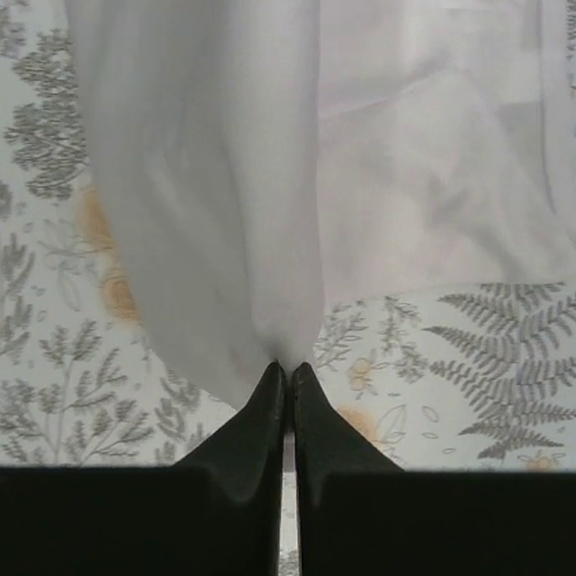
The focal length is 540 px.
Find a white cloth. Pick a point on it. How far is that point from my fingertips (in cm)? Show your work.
Where the fingertips would meet: at (290, 374), depth ≈ 14.9 cm
White cloth: at (250, 92), depth ≈ 14.4 cm
Forward = object depth - fingertip depth = 14.4 - 14.9 = -0.5 cm
Right of the fingertips ≈ -1.1 cm
Down from the fingertips ≈ -7.6 cm
Distance = √(forward² + right² + down²) = √((-0.5)² + (-1.1)² + (-7.6)²) = 7.7 cm
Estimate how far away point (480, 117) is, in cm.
26.7
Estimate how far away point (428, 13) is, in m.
0.26
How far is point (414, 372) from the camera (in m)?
0.30
